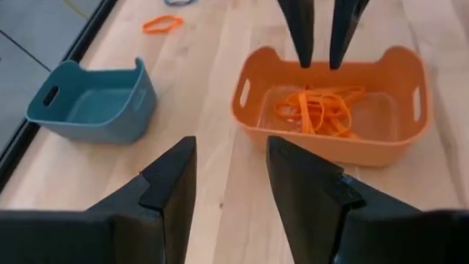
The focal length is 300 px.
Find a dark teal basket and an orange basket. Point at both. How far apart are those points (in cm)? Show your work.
Dark teal basket: pixel (92, 105), depth ~ 42.4 cm
Orange basket: pixel (391, 113), depth ~ 27.7 cm
Difference across the image ~ 33.9 cm
Depth difference = 42.4 - 27.7 = 14.7 cm
Total distance = sqrt(difference across the image**2 + depth difference**2) = sqrt(33.9**2 + 14.7**2) = 36.9 cm
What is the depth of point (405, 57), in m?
0.25
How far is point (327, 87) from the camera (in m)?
0.31
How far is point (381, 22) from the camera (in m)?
0.35
